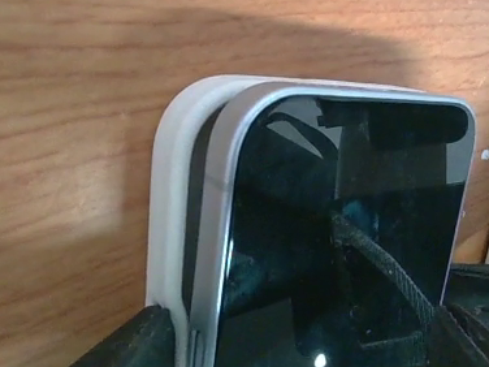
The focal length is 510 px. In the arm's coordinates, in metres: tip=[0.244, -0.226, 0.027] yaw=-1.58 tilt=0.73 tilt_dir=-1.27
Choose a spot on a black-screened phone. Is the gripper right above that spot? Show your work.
Black-screened phone: pixel (332, 254)
Spot straight below the gripper: (290, 329)
Error right in the picture: about 0.011 m
Error up in the picture: about 0.013 m
Picture right, in the arm's axes = (cos(yaw), sin(yaw)) = (cos(-1.58), sin(-1.58)) = (-0.009, -1.000)
Picture up, in the arm's axes = (-sin(yaw), cos(yaw)) = (1.000, -0.009)
Move = error right * picture right + error up * picture up = 0.011 * (-0.009, -1.000) + 0.013 * (1.000, -0.009) = (0.013, -0.011) m
New position = tip + move = (0.244, -0.226) + (0.013, -0.011) = (0.257, -0.237) m
Distance to move = sqrt(0.013^2 + (-0.011)^2) = 0.017 m
Lined up (within 0.02 m)? 0.017 < 0.02, so yes
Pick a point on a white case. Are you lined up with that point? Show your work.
White case: pixel (172, 215)
Spot straight below the gripper: (290, 329)
Error right in the picture: about -0.017 m
Error up in the picture: about 0.025 m
Picture right, in the arm's axes = (cos(yaw), sin(yaw)) = (cos(-1.58), sin(-1.58)) = (-0.009, -1.000)
Picture up, in the arm's axes = (-sin(yaw), cos(yaw)) = (1.000, -0.009)
Move = error right * picture right + error up * picture up = -0.017 * (-0.009, -1.000) + 0.025 * (1.000, -0.009) = (0.025, 0.017) m
New position = tip + move = (0.244, -0.226) + (0.025, 0.017) = (0.269, -0.209) m
Distance to move = sqrt(0.025^2 + 0.017^2) = 0.030 m
Lined up (within 0.02 m)? 0.030 >= 0.02, so no
